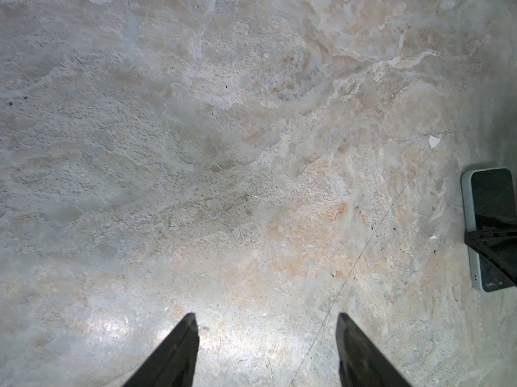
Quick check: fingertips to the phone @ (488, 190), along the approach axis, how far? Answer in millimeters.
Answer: 193
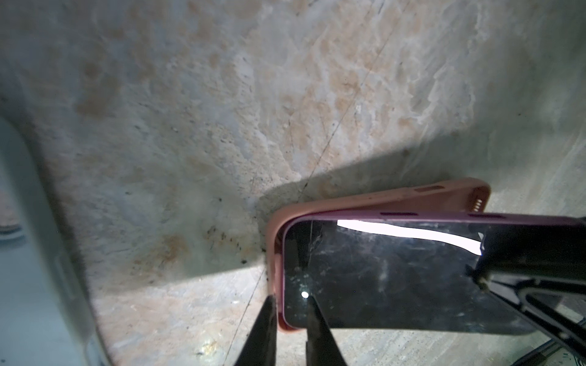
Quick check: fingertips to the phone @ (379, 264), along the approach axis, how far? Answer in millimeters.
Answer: 14
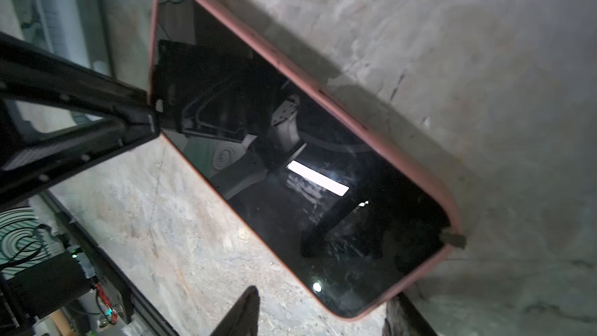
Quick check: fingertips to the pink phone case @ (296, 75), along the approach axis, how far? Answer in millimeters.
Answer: 24
